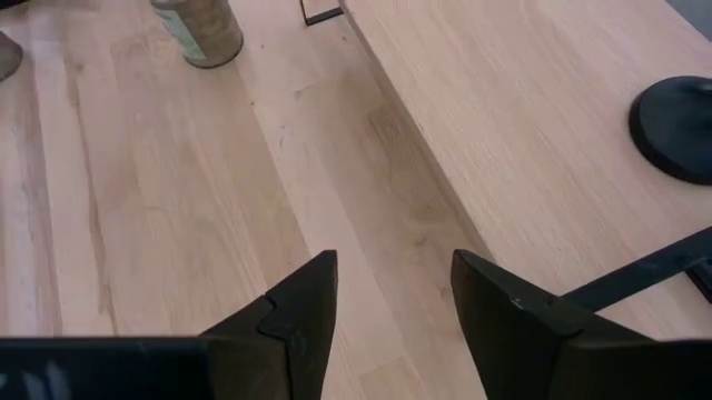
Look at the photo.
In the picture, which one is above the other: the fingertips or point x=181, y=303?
The fingertips appear above point x=181, y=303 in the picture.
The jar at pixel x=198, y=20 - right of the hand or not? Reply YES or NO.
NO
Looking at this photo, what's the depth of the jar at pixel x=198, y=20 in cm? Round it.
38 centimetres, roughly.
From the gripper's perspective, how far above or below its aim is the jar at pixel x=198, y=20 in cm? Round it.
That's 10 centimetres up, gripper frame.
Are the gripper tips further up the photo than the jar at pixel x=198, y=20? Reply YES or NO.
NO.
